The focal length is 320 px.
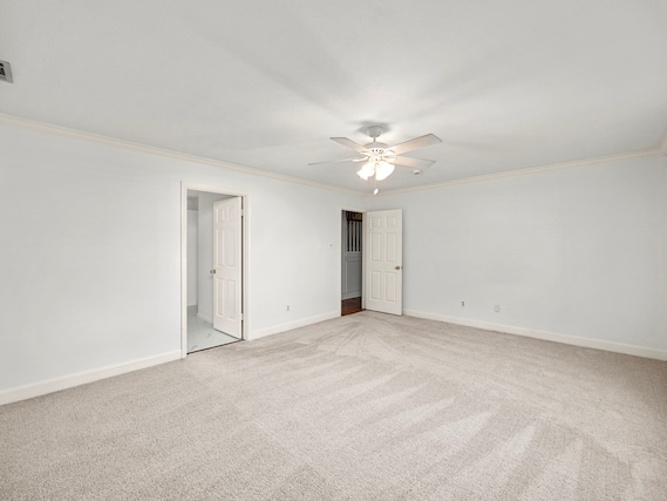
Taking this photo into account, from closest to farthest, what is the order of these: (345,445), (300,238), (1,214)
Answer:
(345,445)
(1,214)
(300,238)

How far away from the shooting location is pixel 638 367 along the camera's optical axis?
11.4 ft

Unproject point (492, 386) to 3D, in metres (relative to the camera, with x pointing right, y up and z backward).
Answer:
(1.50, -1.29, -3.03)

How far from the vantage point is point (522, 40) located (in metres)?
1.71

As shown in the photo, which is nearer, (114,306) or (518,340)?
(114,306)

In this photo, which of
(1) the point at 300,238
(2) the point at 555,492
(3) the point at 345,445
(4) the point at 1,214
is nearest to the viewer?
(2) the point at 555,492

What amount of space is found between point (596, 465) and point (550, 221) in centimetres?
332

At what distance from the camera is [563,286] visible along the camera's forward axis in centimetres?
434

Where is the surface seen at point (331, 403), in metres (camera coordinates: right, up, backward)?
(-0.02, -1.29, -2.70)

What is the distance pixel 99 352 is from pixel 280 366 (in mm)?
1826

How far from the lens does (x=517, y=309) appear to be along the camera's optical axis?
473cm

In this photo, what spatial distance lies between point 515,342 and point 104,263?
16.6 ft

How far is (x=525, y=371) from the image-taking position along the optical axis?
11.1 feet

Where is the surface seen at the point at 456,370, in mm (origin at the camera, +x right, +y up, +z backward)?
(1310, -1278, -3415)

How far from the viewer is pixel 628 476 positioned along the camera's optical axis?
1.86 metres

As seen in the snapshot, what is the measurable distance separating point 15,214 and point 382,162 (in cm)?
328

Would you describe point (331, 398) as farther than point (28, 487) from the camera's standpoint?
Yes

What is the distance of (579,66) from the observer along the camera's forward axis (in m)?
1.97

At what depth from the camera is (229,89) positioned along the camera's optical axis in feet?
7.36

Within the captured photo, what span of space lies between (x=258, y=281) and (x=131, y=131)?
2.38 metres

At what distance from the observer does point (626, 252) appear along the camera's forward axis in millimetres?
3907

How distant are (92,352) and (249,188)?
103 inches

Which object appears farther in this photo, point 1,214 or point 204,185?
point 204,185
